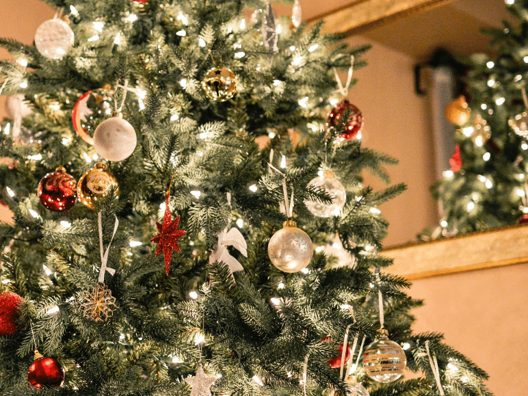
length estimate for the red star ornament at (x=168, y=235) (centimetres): 14
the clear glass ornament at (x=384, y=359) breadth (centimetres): 7
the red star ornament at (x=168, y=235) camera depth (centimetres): 150
